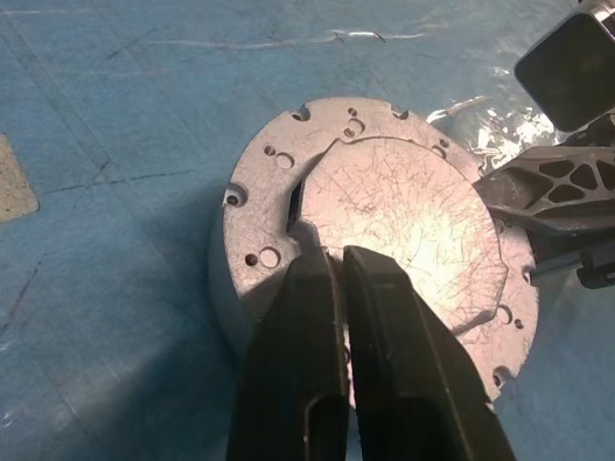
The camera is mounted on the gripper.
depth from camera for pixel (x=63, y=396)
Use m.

0.100

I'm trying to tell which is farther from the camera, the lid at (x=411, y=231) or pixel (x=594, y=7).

pixel (x=594, y=7)

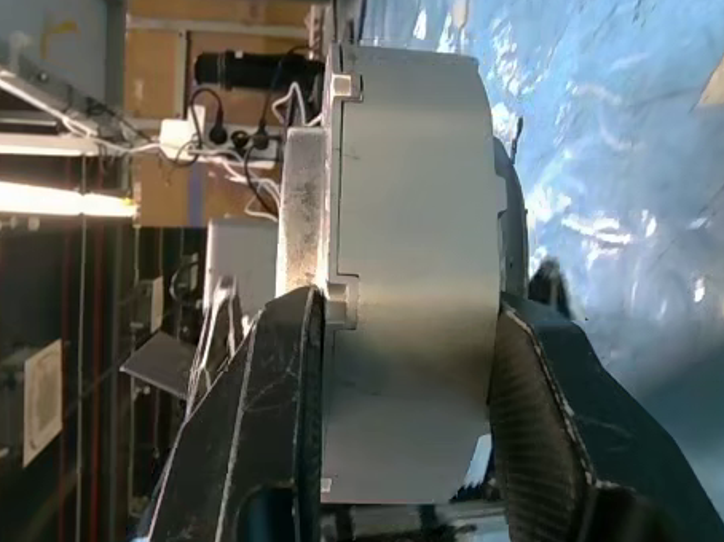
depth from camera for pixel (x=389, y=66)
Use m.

0.108

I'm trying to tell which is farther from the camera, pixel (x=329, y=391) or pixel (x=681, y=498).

pixel (x=329, y=391)

